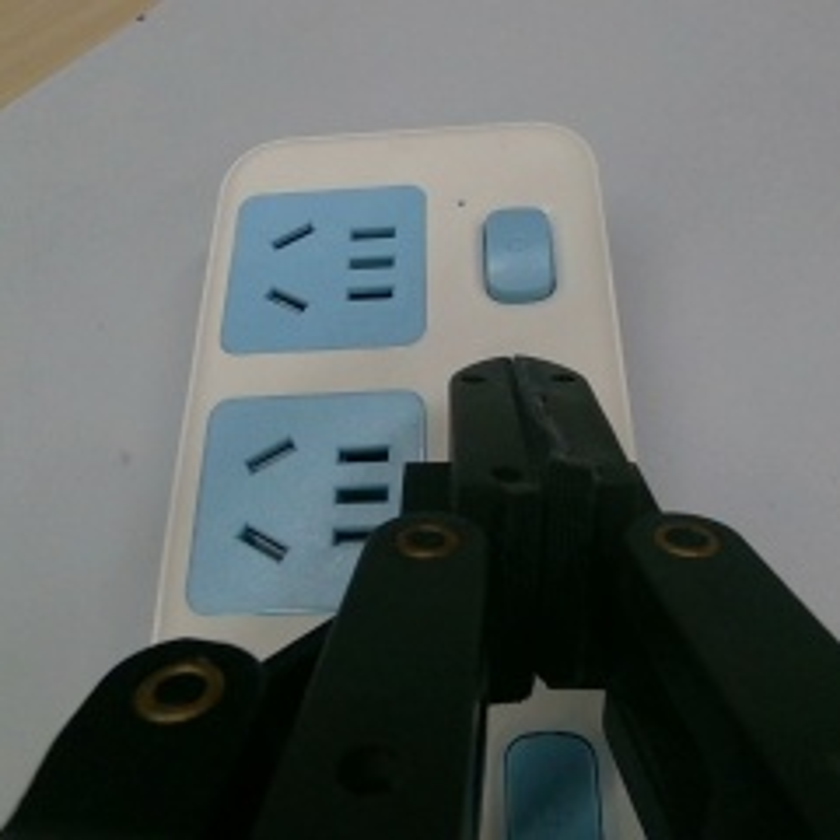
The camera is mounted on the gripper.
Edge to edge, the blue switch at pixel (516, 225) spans 1.1 centimetres.
